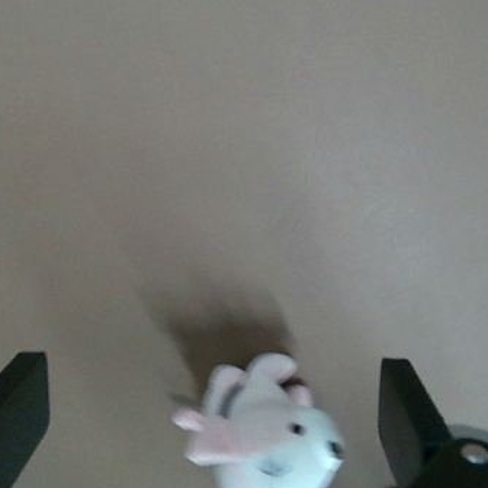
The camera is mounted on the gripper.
What is the depth gap between the gripper fingertips and the small pale pink-and-white plush puppy, along the approach direction only, in cm? Roughly is fine. Number only.
Answer: 30
What left/right and up/down correction puts the small pale pink-and-white plush puppy dead ahead of the jaws, in cm? Roughly is fine. Number only. Count left and up as positive.
Answer: -3, -20
